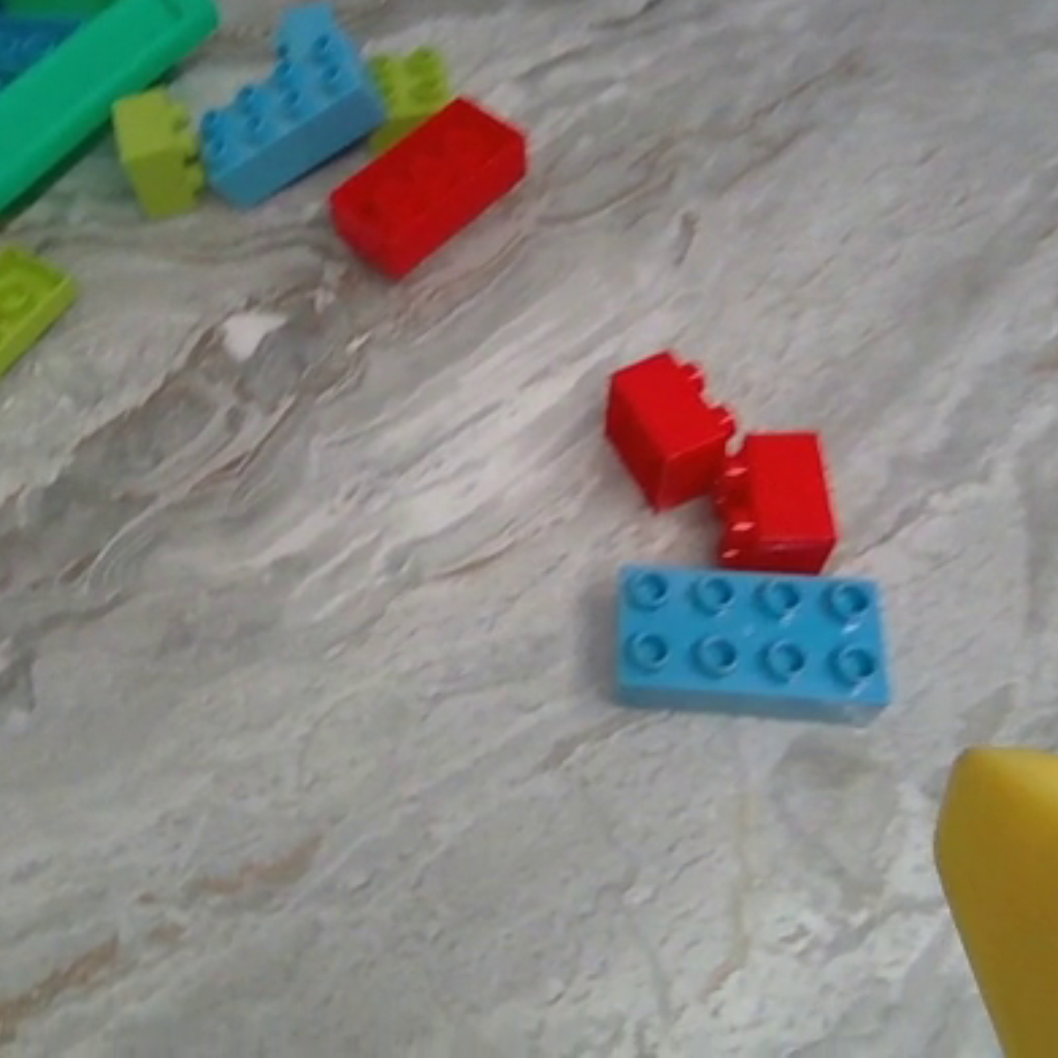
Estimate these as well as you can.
Q1. If the camera had to face the light blue brick at pixel (756, 637) squarely, which way would it rotate, left or right?
A1. right

Q2. Turn this photo 90° to the right: does the larger red brick at pixel (431, 182) end up above or below the light blue brick at pixel (756, 637)?
A2. above

